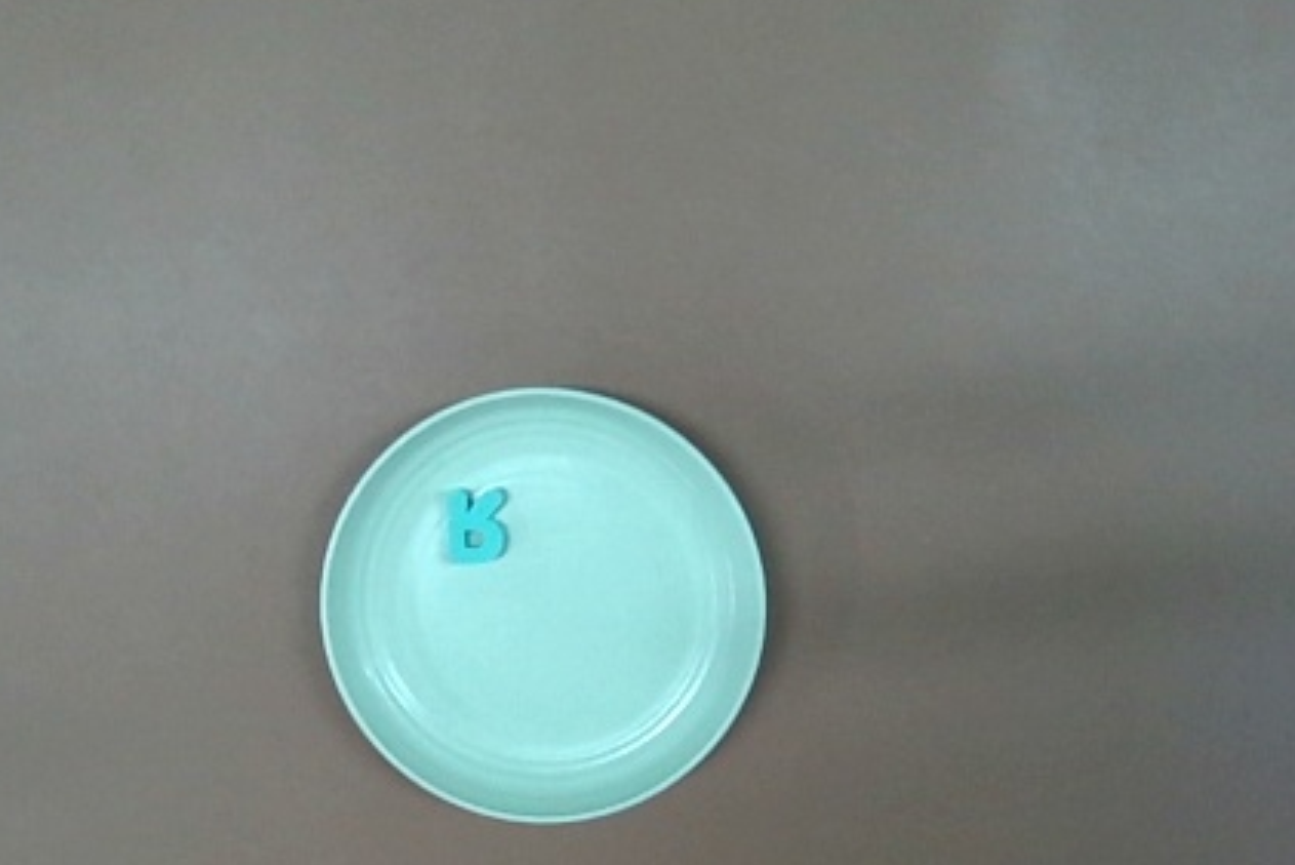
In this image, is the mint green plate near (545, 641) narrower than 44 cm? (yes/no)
Yes
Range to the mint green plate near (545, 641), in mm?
It's roughly 561 mm from the lens.
